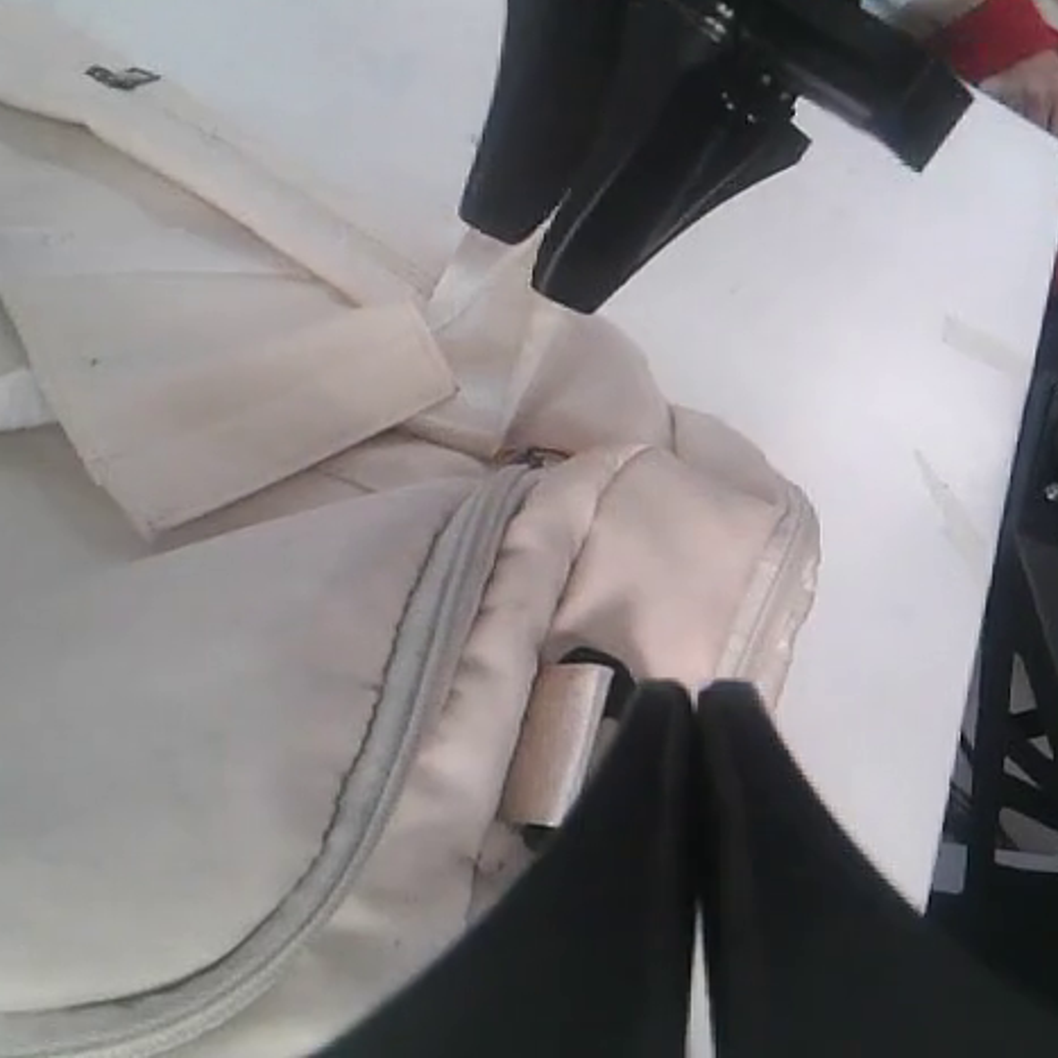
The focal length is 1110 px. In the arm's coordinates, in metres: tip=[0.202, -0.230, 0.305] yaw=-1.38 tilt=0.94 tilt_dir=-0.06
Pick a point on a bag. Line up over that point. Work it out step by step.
Bag: pixel (334, 524)
Spot straight below the gripper: (380, 1003)
Offset right in the picture ≈ -0.040 m
Offset up in the picture ≈ 0.086 m
Picture right, in the arm's axes = (cos(yaw), sin(yaw)) = (cos(-1.38), sin(-1.38)) = (0.190, -0.982)
Picture up, in the arm's axes = (-sin(yaw), cos(yaw)) = (0.982, 0.190)
Move = offset right * picture right + offset up * picture up = -0.040 * (0.190, -0.982) + 0.086 * (0.982, 0.190) = (0.077, 0.056) m
New position = tip + move = (0.202, -0.230) + (0.077, 0.056) = (0.279, -0.174) m
Distance to move = sqrt(0.077^2 + 0.056^2) = 0.095 m
Lined up before the move (within 0.02 m)? 0.095 >= 0.02, so no
